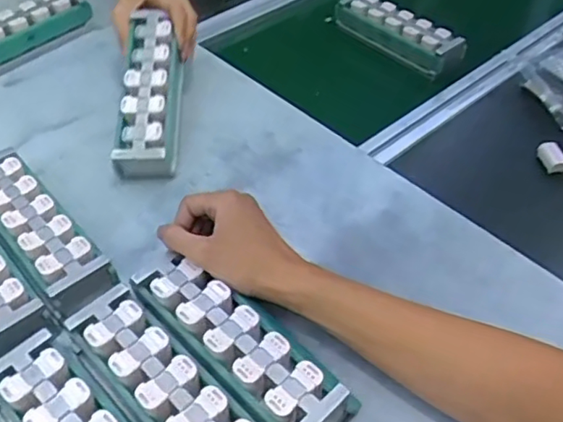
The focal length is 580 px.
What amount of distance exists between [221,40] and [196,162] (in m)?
0.485

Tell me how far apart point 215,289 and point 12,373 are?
0.508 ft

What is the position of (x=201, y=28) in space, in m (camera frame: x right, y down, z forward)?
(-0.141, -0.323, 1.016)

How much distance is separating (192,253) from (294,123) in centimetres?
26.3

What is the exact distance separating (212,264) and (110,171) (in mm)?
204

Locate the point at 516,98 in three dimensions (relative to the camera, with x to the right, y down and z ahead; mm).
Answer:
(315, -151, 768)

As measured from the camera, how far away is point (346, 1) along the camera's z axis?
34.92 inches

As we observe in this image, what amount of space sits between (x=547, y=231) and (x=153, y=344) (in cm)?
44.9

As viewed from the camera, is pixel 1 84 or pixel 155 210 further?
pixel 1 84

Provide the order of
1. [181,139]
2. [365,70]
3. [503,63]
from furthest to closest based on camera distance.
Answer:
[365,70] > [503,63] > [181,139]

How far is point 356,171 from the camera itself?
24.34 inches

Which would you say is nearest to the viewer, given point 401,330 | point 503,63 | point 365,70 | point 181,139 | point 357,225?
point 401,330

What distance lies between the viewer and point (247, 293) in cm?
47.1

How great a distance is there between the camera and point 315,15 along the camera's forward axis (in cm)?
94.5

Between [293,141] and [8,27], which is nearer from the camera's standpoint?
[293,141]

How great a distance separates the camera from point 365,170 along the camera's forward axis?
62.1cm

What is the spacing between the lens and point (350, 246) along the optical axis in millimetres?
552

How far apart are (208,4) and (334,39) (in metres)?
0.224

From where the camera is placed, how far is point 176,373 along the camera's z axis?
0.411 meters

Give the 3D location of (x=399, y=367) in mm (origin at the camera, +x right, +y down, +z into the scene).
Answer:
(89, 118, 438)

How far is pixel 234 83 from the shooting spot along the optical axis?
720 millimetres

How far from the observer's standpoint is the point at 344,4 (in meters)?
0.889

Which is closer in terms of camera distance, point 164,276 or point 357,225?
point 164,276
